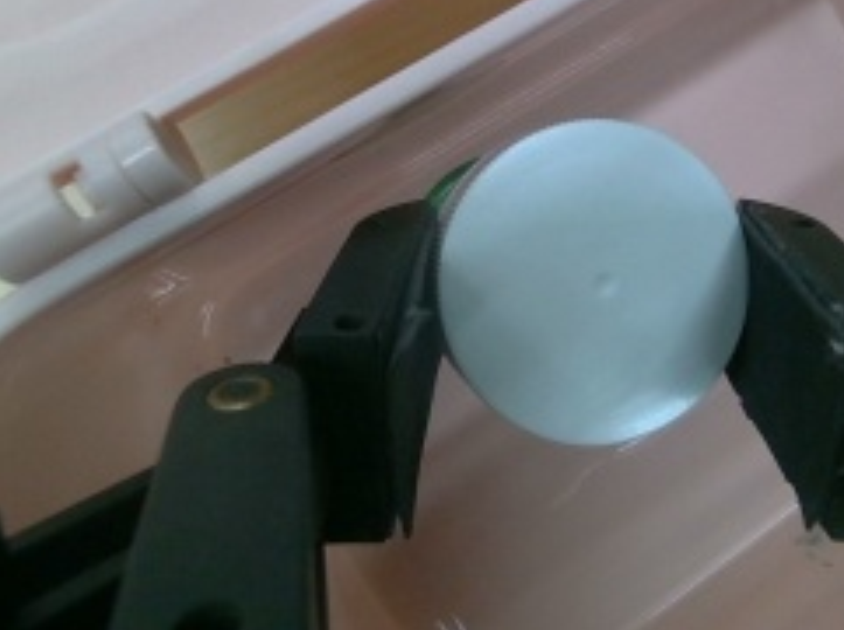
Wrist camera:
Q: How about the round silver-topped can at column 593, row 281, does it exceed 0.02 m across?
A: Yes.
Q: What depth does the camera see the round silver-topped can at column 593, row 281 at? In m, please.
A: The depth is 0.093 m.
